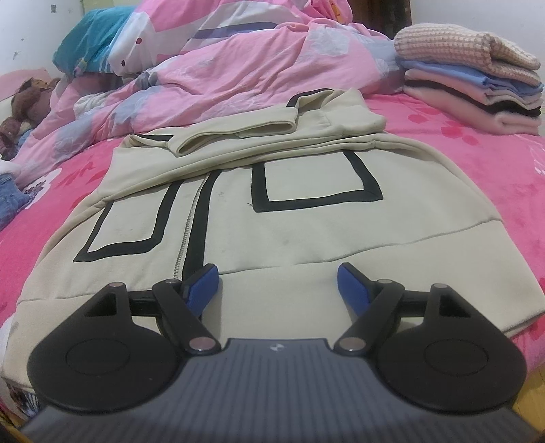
How far do you reckon the beige jacket at (272, 218) is from the point at (338, 90)?
A. 696 mm
B. 369 mm
B. 369 mm
How far is the point at (452, 263) away from the point at (335, 140)?
A. 211 mm
B. 87 mm
C. 328 mm
D. 135 mm
A. 211 mm
Tell me which of the beige jacket at (272, 218) and the point at (338, 90) sits nearer to the lens.
A. the beige jacket at (272, 218)
B. the point at (338, 90)
A. the beige jacket at (272, 218)
